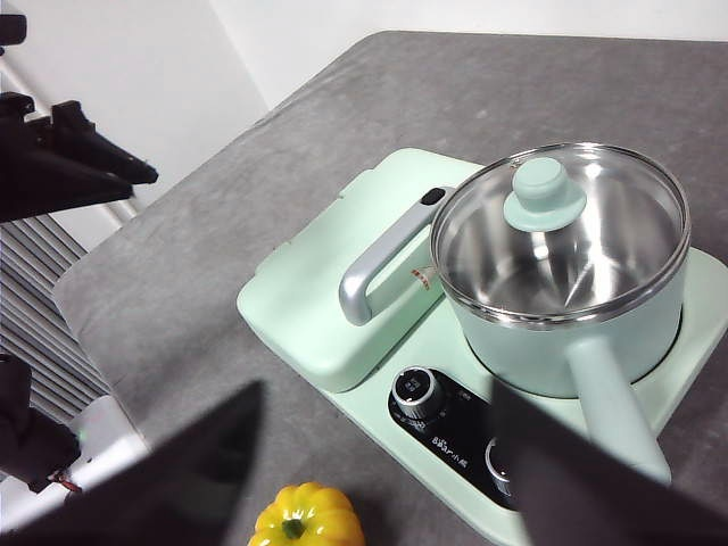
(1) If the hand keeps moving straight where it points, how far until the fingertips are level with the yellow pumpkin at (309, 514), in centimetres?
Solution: Approx. 16.7 centimetres.
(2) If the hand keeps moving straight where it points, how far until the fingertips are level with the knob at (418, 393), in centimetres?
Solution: Approx. 20.5 centimetres.
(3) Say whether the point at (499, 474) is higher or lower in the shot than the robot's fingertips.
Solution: The point at (499, 474) is lower in the shot.
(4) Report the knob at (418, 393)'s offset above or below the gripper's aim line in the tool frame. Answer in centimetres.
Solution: It's 14.1 centimetres down in the gripper's frame.
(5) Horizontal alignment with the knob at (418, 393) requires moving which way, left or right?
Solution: My answer: right.
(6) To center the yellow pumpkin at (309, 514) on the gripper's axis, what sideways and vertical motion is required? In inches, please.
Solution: You'd move 1.7 inches left and 8.4 inches down.
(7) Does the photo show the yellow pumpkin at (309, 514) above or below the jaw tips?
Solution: In the photo, the yellow pumpkin at (309, 514) is below the jaw tips.
